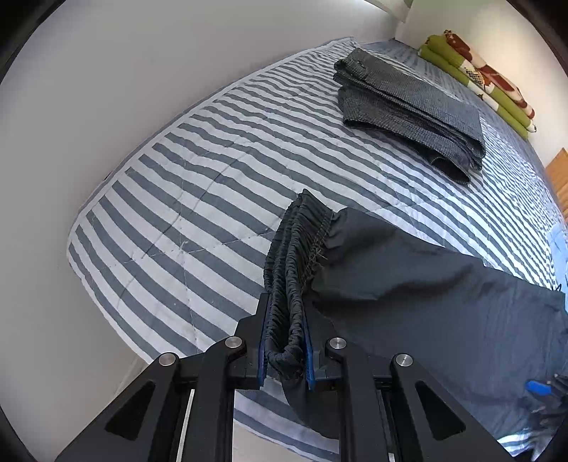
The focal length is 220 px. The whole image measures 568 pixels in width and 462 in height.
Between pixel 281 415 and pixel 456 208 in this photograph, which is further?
pixel 456 208

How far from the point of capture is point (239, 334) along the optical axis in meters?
0.082

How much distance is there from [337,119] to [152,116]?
265 mm

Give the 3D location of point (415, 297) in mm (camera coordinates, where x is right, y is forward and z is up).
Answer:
(117, 170, -52)

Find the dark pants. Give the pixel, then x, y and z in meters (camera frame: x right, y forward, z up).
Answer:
(426, 302), at (0.131, 0.169, -0.058)

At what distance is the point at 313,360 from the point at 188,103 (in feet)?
1.204

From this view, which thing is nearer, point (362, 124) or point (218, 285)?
point (218, 285)

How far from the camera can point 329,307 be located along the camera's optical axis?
0.537ft

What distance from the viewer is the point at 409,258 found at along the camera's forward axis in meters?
0.187

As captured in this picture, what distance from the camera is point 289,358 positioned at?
0.285 ft

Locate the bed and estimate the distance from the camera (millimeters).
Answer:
[199,199], 197 millimeters

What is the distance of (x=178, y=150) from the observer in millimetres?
226

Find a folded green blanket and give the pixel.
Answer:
(476,78)

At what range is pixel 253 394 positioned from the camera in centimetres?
13.0

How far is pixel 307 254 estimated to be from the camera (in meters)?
0.164

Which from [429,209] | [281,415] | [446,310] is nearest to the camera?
[281,415]

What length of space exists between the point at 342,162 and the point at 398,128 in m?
0.114

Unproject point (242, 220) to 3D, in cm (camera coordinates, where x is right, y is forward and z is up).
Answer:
(-3.8, 19.1, 1.7)

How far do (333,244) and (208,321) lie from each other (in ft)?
0.384

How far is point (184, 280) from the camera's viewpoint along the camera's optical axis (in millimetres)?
164
